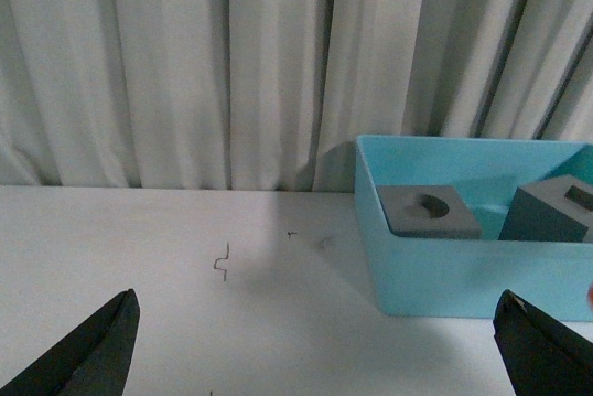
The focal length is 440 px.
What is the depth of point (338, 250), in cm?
53.7
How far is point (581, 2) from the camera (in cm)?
49.1
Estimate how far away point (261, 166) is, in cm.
63.1
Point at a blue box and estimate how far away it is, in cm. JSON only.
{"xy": [450, 278], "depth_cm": 40.8}
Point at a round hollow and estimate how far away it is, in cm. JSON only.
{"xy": [423, 206], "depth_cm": 49.4}
